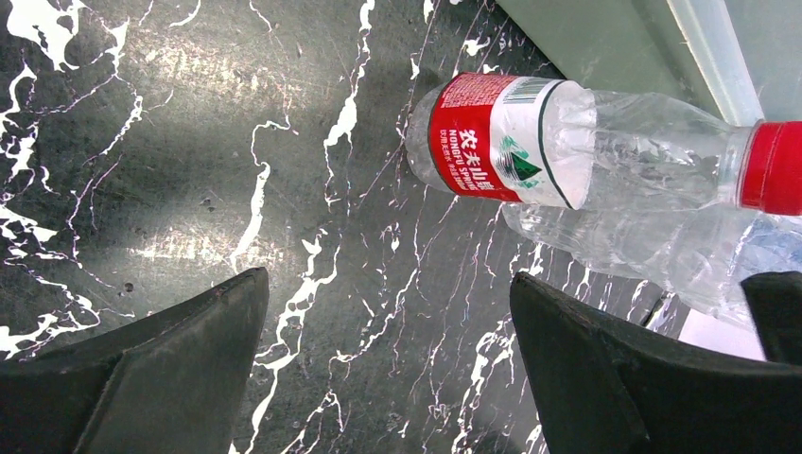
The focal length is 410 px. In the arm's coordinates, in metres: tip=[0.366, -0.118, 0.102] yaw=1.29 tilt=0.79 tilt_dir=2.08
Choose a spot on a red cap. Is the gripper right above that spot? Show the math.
Red cap: pixel (773, 179)
Spot straight below the gripper: (292, 218)
Error right in the image ~ 0.099 m
Error up in the image ~ 0.040 m
Image right, in the arm's axes = (cos(yaw), sin(yaw)) = (cos(1.29), sin(1.29)) = (0.277, 0.961)
Image up, in the arm's axes = (-sin(yaw), cos(yaw)) = (-0.961, 0.277)
Move = error right * image right + error up * image up = 0.099 * (0.277, 0.961) + 0.040 * (-0.961, 0.277) = (-0.011, 0.106) m
New position = tip + move = (0.366, -0.118) + (-0.011, 0.106) = (0.355, -0.012) m
Length of the move = sqrt((-0.011)**2 + 0.106**2) = 0.107 m
Lined up (within 0.02 m)? 0.107 >= 0.02, so no
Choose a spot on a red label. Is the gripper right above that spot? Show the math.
Red label: pixel (463, 108)
Spot straight below the gripper: (292, 218)
Error right in the image ~ 0.072 m
Error up in the image ~ 0.056 m
Image right, in the arm's axes = (cos(yaw), sin(yaw)) = (cos(1.29), sin(1.29)) = (0.277, 0.961)
Image up, in the arm's axes = (-sin(yaw), cos(yaw)) = (-0.961, 0.277)
Move = error right * image right + error up * image up = 0.072 * (0.277, 0.961) + 0.056 * (-0.961, 0.277) = (-0.034, 0.085) m
New position = tip + move = (0.366, -0.118) + (-0.034, 0.085) = (0.332, -0.033) m
Length of the move = sqrt((-0.034)**2 + 0.085**2) = 0.092 m
Lined up (within 0.02 m)? 0.092 >= 0.02, so no
